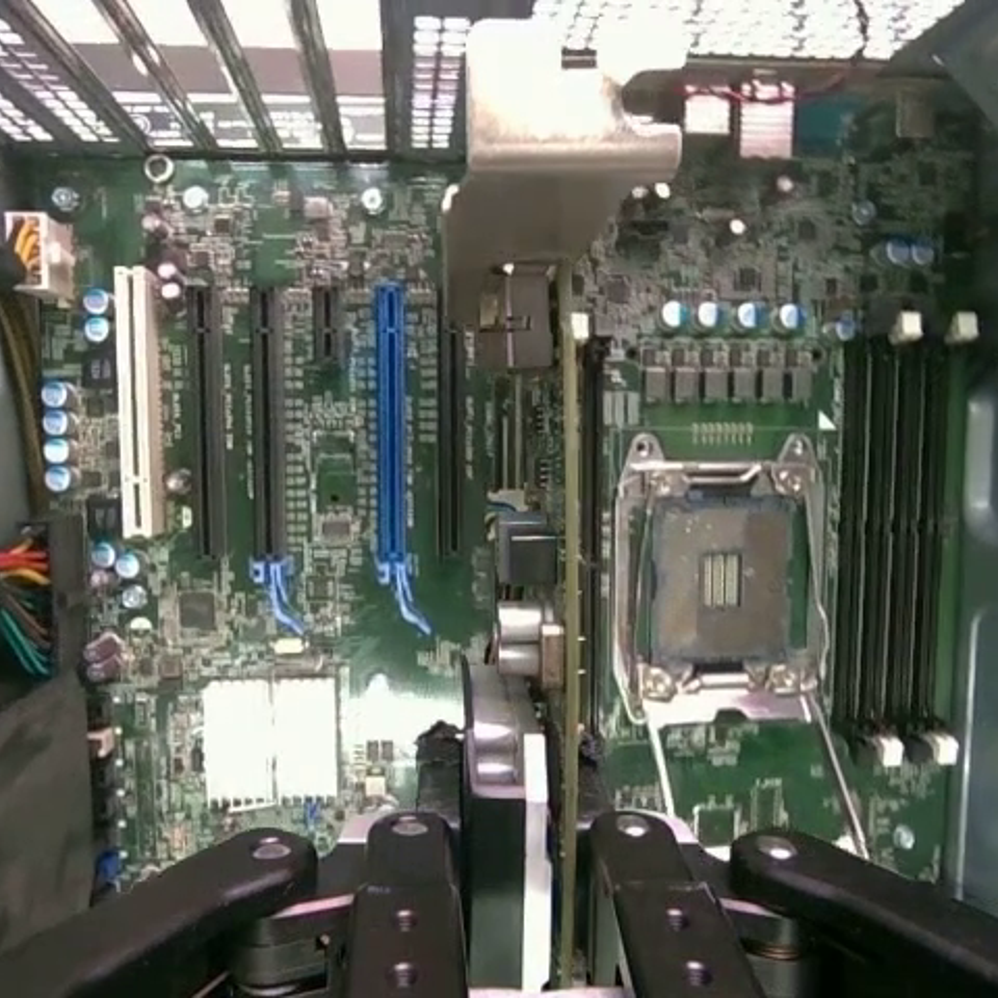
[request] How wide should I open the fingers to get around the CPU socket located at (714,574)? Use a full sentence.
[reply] To grasp the CPU socket located at (714,574), the gripper must open about 7.4 cm.
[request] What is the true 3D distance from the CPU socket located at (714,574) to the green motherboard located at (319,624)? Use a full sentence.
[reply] A string stretched from the CPU socket located at (714,574) to the green motherboard located at (319,624) would measure 13.9 cm.
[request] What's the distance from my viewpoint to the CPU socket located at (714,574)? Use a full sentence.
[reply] In this image, the depth of the CPU socket located at (714,574) is roughly 28.9 cm.
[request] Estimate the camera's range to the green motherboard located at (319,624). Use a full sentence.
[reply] Looking through the camera, the green motherboard located at (319,624) is about 28.1 cm away.
